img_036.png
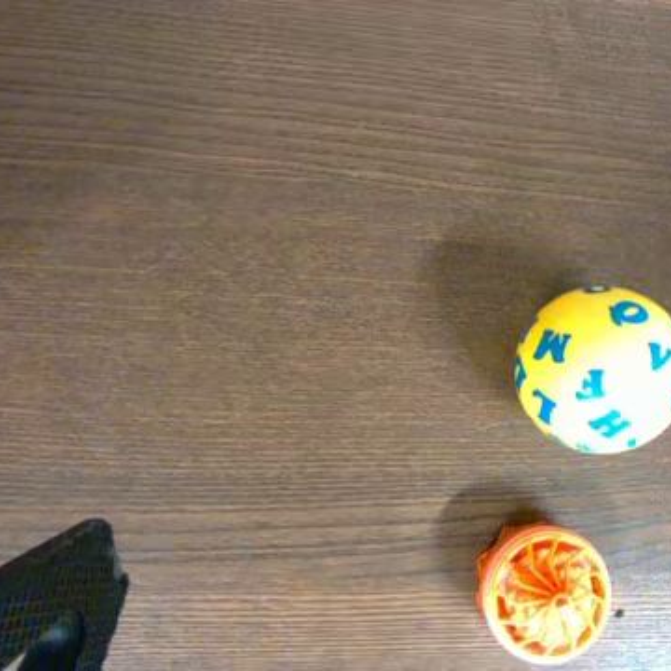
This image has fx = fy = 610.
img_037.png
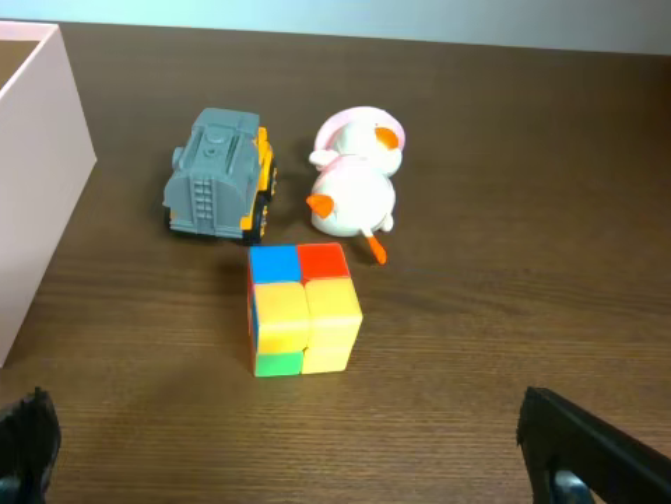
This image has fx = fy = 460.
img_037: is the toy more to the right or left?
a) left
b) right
a
